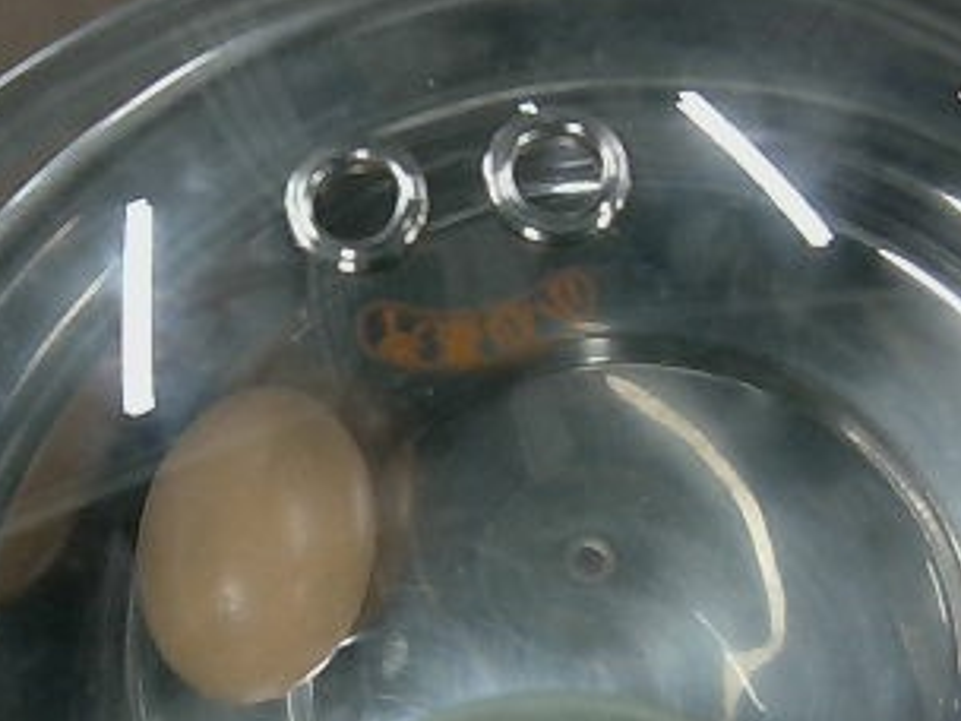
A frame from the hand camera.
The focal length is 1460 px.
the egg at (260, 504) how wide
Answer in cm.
3.7
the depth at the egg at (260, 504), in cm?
22.6
